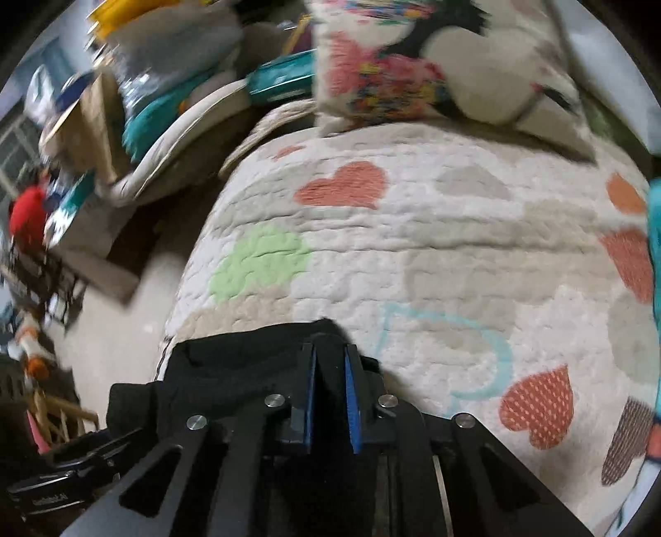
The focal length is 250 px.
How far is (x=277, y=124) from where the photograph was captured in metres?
0.34

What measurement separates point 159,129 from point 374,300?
0.57m

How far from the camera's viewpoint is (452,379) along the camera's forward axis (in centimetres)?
13.8

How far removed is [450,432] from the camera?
6.4 centimetres

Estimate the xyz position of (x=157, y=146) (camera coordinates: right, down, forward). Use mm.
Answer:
(-337, -273, 366)

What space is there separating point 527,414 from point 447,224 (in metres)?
0.15

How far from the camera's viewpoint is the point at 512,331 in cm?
13.6

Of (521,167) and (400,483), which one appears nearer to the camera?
(400,483)

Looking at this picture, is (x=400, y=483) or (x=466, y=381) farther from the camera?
(x=466, y=381)

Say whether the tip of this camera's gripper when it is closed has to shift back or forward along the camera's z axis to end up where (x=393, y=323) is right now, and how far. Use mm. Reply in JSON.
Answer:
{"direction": "forward", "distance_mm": 38}

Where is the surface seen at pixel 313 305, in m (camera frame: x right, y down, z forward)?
(-0.010, 0.016, 0.188)

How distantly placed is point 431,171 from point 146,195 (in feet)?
1.96

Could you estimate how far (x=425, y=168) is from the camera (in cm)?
22.0

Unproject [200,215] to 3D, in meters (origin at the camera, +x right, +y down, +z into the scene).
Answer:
(-0.550, -0.302, 0.988)

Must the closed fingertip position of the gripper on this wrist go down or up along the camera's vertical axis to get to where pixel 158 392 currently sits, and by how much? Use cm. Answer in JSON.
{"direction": "down", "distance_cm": 3.5}

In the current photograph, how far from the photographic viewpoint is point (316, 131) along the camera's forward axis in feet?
1.05

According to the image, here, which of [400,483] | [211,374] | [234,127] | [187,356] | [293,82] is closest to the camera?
[400,483]

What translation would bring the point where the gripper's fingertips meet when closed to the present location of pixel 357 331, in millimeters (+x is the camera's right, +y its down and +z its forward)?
(20, -4, 42)

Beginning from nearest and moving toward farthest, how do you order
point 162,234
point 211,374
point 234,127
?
point 211,374, point 234,127, point 162,234

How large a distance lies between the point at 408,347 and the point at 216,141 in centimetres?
44.7

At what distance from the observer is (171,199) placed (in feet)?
3.33

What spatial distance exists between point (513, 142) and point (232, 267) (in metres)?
0.34

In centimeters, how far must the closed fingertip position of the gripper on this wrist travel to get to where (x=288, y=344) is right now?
3.8

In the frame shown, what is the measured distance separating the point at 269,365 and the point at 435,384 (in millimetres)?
104

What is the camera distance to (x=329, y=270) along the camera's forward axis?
200 mm

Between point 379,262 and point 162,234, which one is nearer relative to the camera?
point 379,262

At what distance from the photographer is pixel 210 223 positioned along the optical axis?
0.977ft
